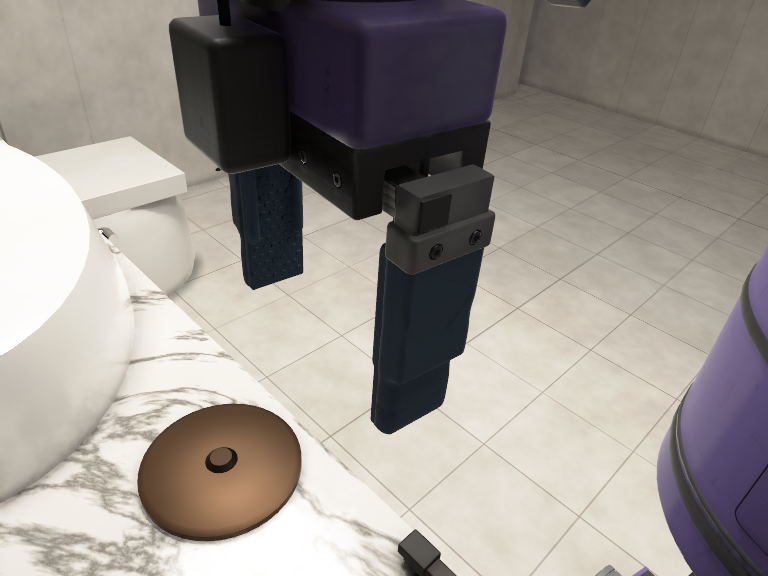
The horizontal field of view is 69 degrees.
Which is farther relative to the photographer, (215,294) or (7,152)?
(215,294)

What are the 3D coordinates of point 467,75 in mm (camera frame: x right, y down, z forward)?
(22, -56, 148)

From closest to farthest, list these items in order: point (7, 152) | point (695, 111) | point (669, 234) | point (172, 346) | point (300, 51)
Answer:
point (300, 51), point (172, 346), point (7, 152), point (669, 234), point (695, 111)

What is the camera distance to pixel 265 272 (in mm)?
264

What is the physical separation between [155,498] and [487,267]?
1928 mm

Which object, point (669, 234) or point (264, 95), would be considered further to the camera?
point (669, 234)

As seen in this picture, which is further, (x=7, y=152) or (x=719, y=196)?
(x=719, y=196)

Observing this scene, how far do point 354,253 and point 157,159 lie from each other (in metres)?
0.820

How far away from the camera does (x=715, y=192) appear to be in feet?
10.041

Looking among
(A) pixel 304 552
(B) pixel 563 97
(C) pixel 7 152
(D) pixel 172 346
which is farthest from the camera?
(B) pixel 563 97

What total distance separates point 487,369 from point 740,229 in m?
1.749

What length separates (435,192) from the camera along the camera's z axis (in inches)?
5.71

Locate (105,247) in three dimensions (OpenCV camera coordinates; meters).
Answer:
(-0.350, -0.051, 0.709)

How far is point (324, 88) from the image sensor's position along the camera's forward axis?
5.53 inches

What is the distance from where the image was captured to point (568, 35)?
415.1 cm

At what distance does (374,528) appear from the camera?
0.499 meters

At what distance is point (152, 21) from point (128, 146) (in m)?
0.619

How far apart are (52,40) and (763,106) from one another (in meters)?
3.806

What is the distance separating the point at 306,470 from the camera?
1.782 ft

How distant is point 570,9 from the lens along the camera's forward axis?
4.071m

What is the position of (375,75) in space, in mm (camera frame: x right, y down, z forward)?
(-2, -49, 131)

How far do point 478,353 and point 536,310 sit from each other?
1.168 ft

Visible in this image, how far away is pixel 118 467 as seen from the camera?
532 millimetres
